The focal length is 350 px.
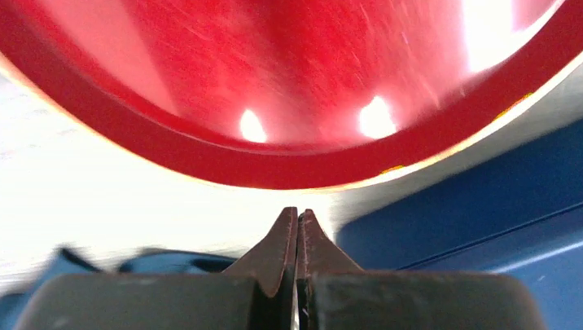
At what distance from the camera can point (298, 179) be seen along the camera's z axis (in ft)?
0.613

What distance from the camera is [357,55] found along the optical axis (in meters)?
0.166

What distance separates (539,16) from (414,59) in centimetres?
5.1

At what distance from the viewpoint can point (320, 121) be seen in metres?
0.188

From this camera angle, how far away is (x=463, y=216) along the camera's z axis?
160 millimetres

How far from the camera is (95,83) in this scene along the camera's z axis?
19.9 centimetres

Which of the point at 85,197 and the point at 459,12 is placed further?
the point at 85,197

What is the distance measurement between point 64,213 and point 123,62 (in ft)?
0.472

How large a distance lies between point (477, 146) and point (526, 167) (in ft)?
0.088

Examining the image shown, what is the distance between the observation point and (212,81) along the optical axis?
0.188 meters

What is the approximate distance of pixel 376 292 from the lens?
0.032 metres

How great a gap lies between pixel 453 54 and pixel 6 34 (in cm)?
21.5

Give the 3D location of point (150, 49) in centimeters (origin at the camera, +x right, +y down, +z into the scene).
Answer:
(-7.3, -6.0, 18.5)

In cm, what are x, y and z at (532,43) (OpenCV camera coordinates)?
(10.1, -5.1, 14.3)

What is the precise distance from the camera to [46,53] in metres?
0.189

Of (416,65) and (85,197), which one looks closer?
(416,65)

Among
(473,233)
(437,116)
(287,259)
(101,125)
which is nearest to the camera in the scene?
(287,259)

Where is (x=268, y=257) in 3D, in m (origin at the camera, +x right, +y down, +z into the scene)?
(-0.006, 0.024, 0.091)

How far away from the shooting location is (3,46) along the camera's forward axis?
17.7 cm

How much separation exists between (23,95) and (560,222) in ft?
0.941

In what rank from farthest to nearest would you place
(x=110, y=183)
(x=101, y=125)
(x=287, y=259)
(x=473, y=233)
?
1. (x=110, y=183)
2. (x=101, y=125)
3. (x=473, y=233)
4. (x=287, y=259)

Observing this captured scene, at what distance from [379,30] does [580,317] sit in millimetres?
154

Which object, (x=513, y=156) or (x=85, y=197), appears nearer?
(x=513, y=156)
